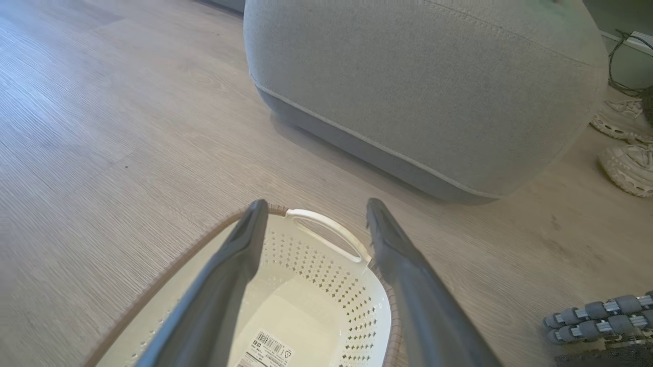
Report the depth value at the surface at (305, 294).
(A) 39.5 centimeters
(B) 22.4 centimeters
(A) 39.5 centimeters
Report the depth value at the surface at (520, 127).
(A) 16.1 centimeters
(B) 32.7 centimeters
(B) 32.7 centimeters
Report the depth value at the surface at (508, 14).
(A) 104.2 centimeters
(B) 29.8 centimeters
(C) 55.7 centimeters
(D) 15.9 centimeters
(B) 29.8 centimeters
Report the depth value at the surface at (284, 178).
(A) 29.6 centimeters
(B) 54.9 centimeters
(C) 16.0 centimeters
(B) 54.9 centimeters
